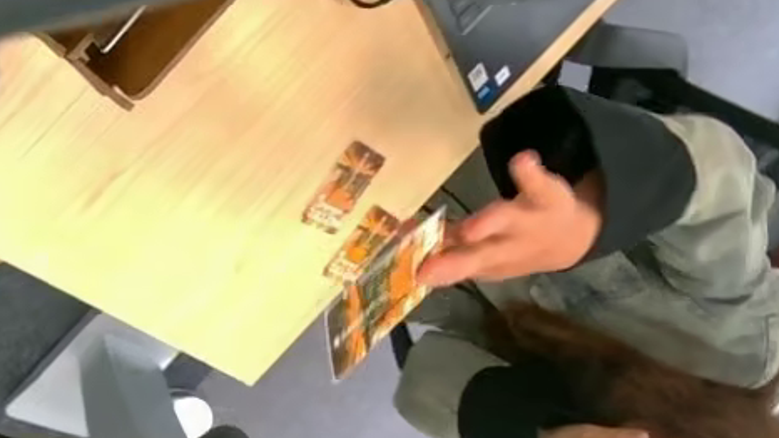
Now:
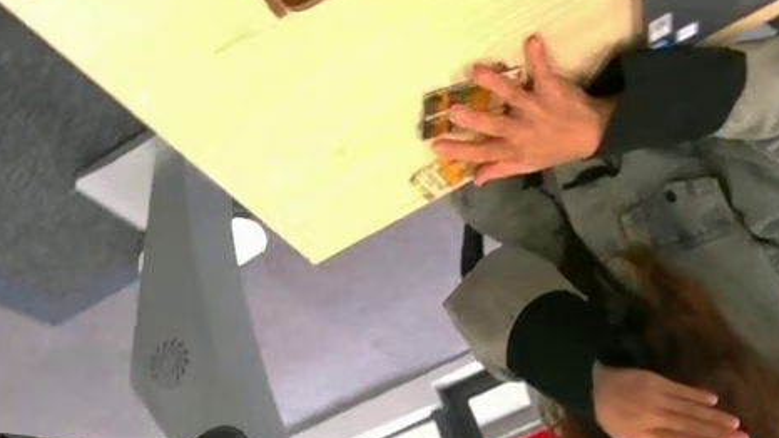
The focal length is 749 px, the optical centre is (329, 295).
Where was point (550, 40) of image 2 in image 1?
[394, 110]
